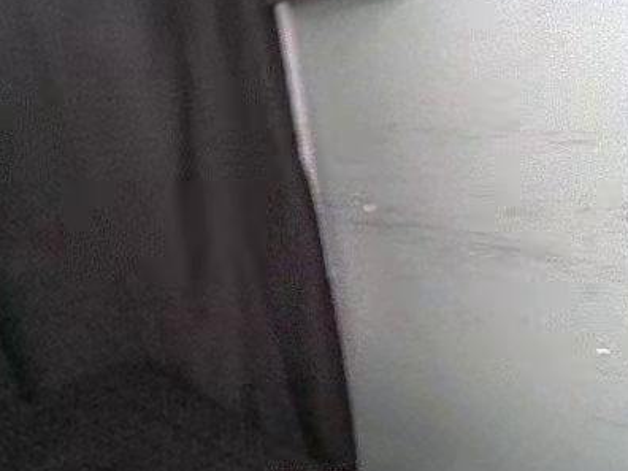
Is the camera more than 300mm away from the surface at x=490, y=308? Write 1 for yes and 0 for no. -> 1
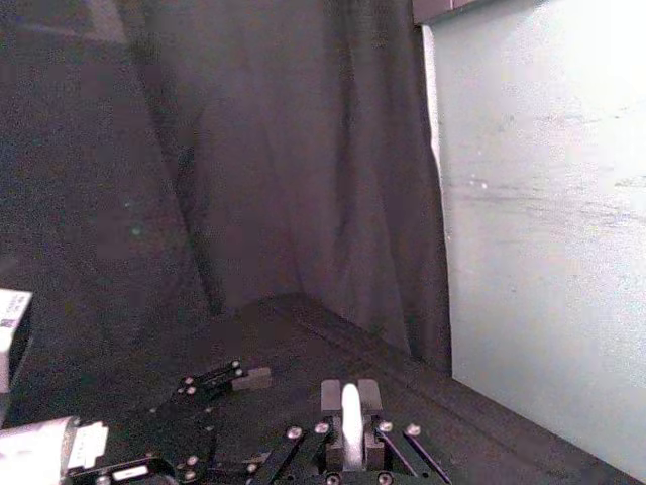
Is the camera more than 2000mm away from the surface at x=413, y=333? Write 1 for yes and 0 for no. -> 0
